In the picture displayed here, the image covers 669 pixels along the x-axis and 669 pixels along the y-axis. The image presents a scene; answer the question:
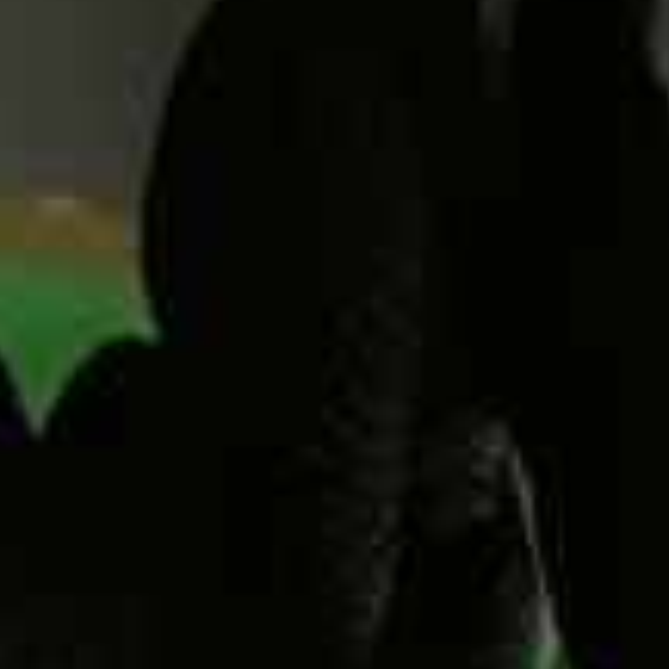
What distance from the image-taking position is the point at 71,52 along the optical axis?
0.632 feet

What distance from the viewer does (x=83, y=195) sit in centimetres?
27.1

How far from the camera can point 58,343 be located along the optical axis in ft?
4.053

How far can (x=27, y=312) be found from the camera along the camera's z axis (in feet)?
3.996
